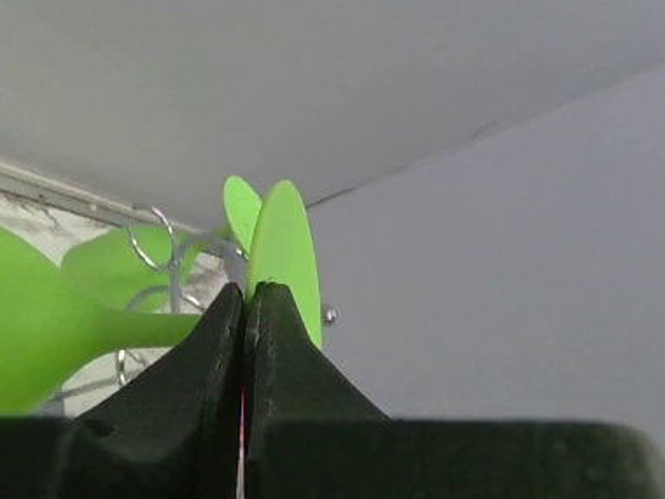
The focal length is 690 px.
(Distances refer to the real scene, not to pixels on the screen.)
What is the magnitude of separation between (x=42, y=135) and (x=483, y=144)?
0.560 meters

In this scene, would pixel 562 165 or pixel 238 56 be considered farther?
pixel 562 165

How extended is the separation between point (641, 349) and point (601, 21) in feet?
1.215

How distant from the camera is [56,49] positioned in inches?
20.79

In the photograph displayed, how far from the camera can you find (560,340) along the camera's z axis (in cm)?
85.1

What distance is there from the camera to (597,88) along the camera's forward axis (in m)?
0.878

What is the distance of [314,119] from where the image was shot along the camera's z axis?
762 mm

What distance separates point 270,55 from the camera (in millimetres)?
619

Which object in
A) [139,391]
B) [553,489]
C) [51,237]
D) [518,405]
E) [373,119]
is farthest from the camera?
[518,405]

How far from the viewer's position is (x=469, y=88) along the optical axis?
2.598ft

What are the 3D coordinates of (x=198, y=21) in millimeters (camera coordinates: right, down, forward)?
(-109, -185, 544)

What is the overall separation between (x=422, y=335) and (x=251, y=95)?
412mm

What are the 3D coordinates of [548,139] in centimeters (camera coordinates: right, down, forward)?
(27.6, -14.2, 89.3)

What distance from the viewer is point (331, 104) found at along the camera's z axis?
0.740m

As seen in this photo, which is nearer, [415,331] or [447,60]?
[447,60]

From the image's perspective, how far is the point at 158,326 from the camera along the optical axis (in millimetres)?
176

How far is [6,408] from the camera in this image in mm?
170

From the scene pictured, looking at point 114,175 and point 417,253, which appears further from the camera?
point 417,253

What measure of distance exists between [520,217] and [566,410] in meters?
0.239

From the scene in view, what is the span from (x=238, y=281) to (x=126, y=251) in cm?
46.6

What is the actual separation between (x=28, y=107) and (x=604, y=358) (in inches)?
26.86

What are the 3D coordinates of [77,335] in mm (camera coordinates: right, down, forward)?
(-66, 22, 175)

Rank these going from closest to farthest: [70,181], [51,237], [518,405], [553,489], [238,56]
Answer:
[553,489] → [238,56] → [51,237] → [70,181] → [518,405]
